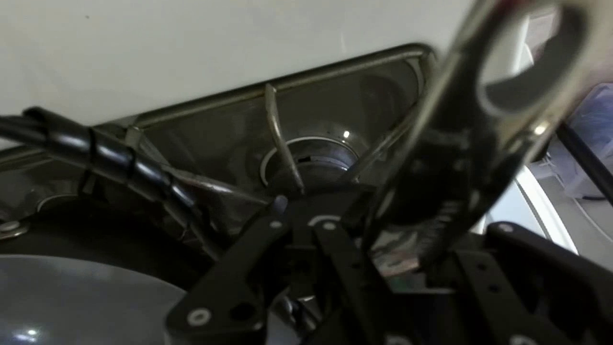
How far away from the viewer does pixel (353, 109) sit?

252 millimetres

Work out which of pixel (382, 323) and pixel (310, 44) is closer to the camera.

Pixel (382, 323)

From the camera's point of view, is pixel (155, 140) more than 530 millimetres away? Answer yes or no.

No

